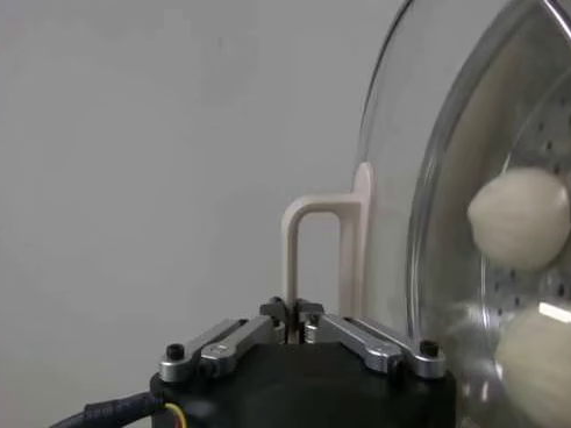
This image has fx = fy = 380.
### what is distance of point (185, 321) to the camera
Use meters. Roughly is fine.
Approx. 0.58 meters

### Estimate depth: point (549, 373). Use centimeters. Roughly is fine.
Approx. 21 centimeters

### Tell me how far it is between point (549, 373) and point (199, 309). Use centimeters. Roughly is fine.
Approx. 46 centimeters

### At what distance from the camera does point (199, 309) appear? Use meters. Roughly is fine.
Approx. 0.58 meters

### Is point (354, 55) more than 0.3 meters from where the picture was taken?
Yes

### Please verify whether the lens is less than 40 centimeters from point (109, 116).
No

